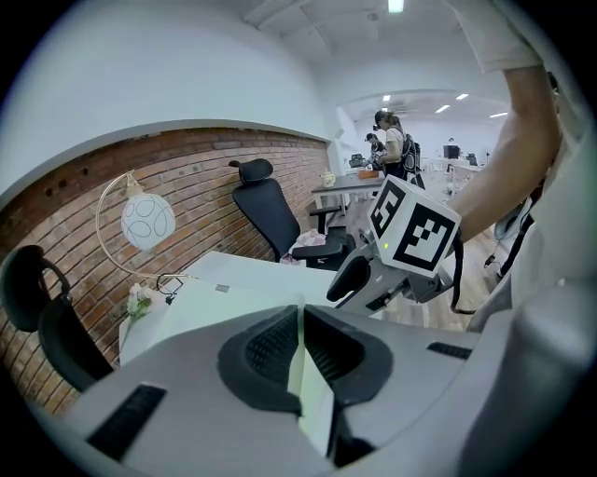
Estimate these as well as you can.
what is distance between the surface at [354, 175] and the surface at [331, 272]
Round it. Roughly 2.06m in a straight line.
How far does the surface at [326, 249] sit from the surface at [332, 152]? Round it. Straight line: 2.41m.
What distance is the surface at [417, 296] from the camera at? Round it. 0.12m or so.
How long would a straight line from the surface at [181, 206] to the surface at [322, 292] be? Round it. About 0.76m.
